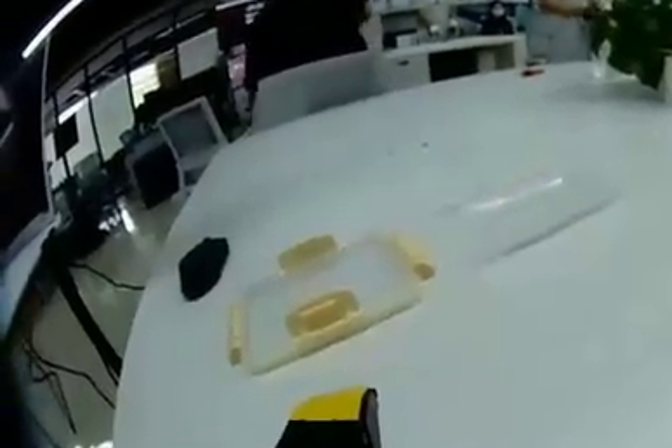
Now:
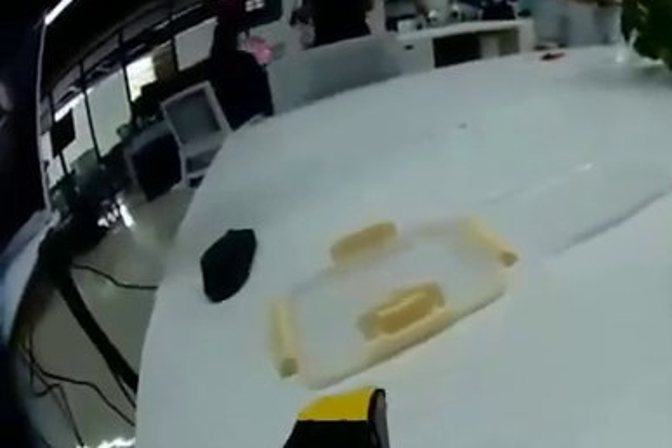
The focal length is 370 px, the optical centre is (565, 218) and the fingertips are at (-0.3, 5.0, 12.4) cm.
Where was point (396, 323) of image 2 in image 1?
[317, 324]
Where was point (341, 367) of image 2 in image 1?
[273, 358]
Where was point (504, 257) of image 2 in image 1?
[420, 270]
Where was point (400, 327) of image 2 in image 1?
[319, 327]
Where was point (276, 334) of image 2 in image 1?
[230, 329]
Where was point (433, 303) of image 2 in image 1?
[347, 308]
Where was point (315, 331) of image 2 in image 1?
[260, 328]
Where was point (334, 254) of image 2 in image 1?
[282, 262]
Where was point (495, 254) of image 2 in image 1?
[411, 266]
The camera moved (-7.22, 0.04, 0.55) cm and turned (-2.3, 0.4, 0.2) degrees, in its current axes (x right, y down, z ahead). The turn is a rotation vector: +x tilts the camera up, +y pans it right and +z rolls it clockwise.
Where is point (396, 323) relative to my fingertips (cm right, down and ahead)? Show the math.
Match in image 1: (317, 324)
Lens distortion: too large to triangulate
Depth ≈ 20.8 cm
Right of the camera ≈ -10.6 cm
Down from the camera ≈ 6.6 cm
From the fingertips = (right, down, depth) - fingertips = (-10.6, 6.6, 20.8) - (-0.3, 5.0, 12.4) = (-10.3, 1.6, 8.4) cm
Between the fingers? no
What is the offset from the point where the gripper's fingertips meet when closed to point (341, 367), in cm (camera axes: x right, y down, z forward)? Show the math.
Match in image 1: (273, 358)
Lens distortion: too large to triangulate
Depth ≈ 19.8 cm
Right of the camera ≈ -14.9 cm
Down from the camera ≈ 9.9 cm
From the fingertips = (right, down, depth) - fingertips = (-14.9, 9.9, 19.8) - (-0.3, 5.0, 12.4) = (-14.6, 4.9, 7.4) cm
Between the fingers? no
